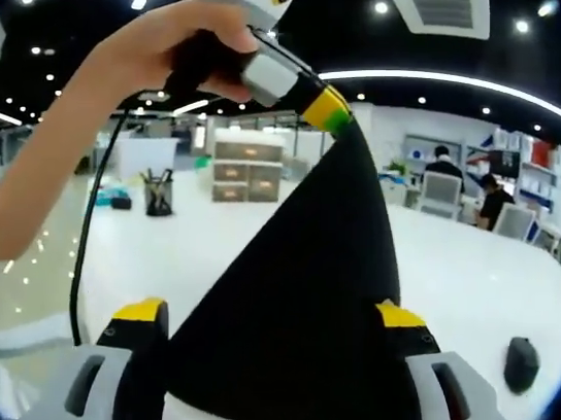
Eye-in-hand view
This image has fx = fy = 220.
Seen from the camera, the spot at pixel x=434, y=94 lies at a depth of 3.490 m.
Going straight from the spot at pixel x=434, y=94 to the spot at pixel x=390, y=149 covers 1.868 m.
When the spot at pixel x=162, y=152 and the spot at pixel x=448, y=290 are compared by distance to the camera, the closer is the spot at pixel x=448, y=290.
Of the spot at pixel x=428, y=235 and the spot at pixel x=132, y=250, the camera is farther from the spot at pixel x=428, y=235.
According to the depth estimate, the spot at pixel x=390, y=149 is 4.786 m from the camera.
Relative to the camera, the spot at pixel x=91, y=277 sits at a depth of 0.227 m.
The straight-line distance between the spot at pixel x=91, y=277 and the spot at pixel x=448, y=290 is 0.590 m.
